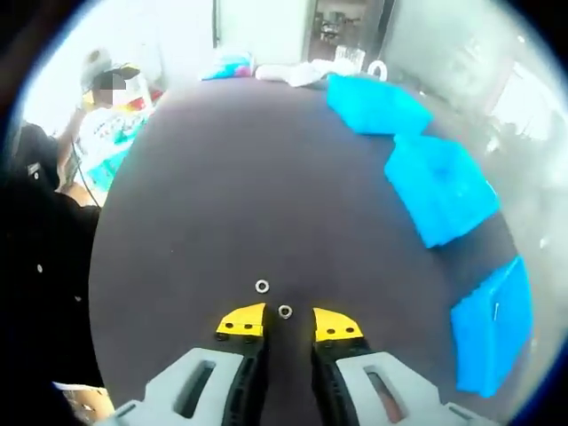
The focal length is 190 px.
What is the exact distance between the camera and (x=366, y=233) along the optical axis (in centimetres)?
16.0

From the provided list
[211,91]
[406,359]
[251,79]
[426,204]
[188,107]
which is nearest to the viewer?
[406,359]

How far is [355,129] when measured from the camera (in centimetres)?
23.4

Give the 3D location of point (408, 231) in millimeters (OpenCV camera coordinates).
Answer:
(115, 12, 165)

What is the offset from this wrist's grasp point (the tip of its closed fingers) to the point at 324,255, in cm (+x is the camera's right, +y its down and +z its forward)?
(1.3, -2.7, 2.0)

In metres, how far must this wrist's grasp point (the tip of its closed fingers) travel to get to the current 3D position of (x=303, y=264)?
0.025

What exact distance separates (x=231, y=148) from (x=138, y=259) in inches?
6.21

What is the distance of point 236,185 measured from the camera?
6.86 inches

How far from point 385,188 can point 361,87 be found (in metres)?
0.219

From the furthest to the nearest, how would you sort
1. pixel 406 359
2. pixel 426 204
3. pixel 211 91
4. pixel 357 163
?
pixel 211 91, pixel 357 163, pixel 426 204, pixel 406 359

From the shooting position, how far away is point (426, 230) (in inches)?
6.03

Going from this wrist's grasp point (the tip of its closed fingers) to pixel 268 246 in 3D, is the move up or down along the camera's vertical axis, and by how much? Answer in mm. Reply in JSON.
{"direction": "up", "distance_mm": 34}

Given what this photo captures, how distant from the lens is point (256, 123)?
22.8 cm

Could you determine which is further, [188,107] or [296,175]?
[188,107]

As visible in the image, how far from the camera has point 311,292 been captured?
0.433 feet

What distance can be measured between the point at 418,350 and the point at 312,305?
10.9cm

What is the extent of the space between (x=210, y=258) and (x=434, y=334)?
212 mm

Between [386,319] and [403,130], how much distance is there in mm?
273

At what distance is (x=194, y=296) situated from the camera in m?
0.121

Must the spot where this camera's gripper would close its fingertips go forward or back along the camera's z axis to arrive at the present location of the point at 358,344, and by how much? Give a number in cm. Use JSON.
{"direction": "back", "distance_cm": 6.1}

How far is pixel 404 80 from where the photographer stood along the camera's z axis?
41.0 cm

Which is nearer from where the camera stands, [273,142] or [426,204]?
[426,204]

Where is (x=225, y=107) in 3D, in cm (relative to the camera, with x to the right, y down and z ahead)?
(-11.1, -18.0, 25.1)

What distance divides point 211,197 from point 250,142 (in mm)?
86

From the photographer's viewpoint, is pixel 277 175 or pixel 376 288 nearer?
pixel 376 288

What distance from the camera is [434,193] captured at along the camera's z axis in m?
0.134

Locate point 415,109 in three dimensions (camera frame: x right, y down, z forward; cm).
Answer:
(21.9, -19.8, 24.4)
